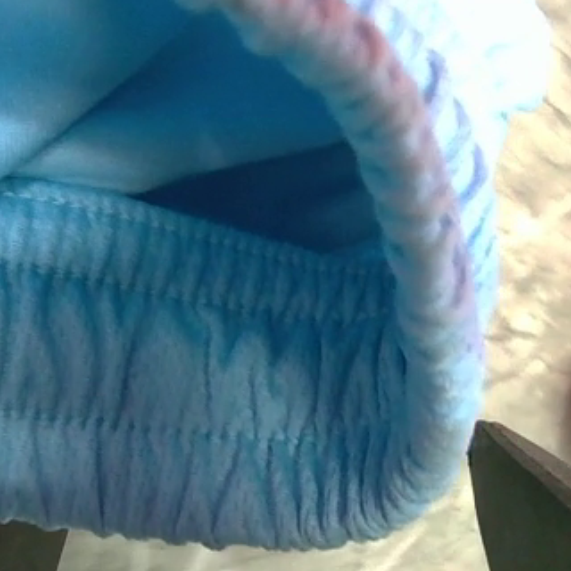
Q1. lateral delta fingertips to the cloth near (115,247)
Report lengths in mm. No need to be exact. Format: JSON Count right as positive.
A1. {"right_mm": -21}

